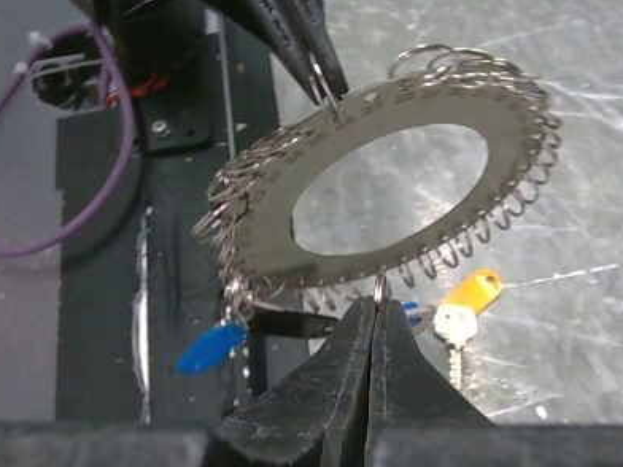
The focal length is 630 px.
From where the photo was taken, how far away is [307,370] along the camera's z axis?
100 millimetres

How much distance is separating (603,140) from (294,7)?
349mm

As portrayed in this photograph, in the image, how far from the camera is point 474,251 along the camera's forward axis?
0.416 m

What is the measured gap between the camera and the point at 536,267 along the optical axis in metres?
0.406

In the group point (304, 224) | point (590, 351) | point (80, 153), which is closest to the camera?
point (590, 351)

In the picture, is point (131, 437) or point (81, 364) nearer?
point (131, 437)

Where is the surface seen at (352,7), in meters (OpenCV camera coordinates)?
(0.035, -0.195, 0.538)

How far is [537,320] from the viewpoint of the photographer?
0.390m

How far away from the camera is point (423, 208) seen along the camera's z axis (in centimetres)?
43.7

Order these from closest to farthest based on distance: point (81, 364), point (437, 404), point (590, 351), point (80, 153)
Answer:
1. point (437, 404)
2. point (590, 351)
3. point (81, 364)
4. point (80, 153)

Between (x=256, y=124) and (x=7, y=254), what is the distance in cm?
19.4

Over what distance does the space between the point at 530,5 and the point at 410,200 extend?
0.223m

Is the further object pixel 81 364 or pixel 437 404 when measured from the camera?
pixel 81 364

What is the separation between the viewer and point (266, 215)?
8.84 inches

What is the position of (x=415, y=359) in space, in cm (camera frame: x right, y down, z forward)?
(1.7, 2.1, 10.2)

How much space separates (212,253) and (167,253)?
30mm

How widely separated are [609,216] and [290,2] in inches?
12.81

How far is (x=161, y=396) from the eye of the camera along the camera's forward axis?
0.394 m

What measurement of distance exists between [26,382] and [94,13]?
0.239m

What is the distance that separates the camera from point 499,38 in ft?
1.654

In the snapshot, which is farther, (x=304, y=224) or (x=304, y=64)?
(x=304, y=224)

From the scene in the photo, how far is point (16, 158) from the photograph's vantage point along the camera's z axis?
0.492 meters

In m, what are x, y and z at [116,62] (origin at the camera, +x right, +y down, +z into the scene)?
(-0.146, -0.130, 0.497)
